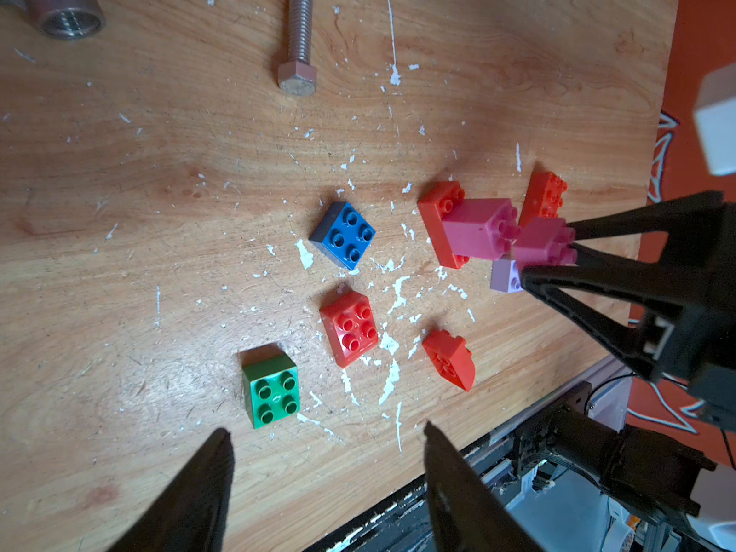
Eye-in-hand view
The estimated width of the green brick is 3.4 centimetres.
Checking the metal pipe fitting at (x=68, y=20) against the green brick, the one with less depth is the metal pipe fitting.
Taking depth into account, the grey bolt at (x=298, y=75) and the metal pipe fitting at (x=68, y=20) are 10.2 centimetres apart.
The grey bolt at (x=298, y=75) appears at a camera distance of 17.1 centimetres.
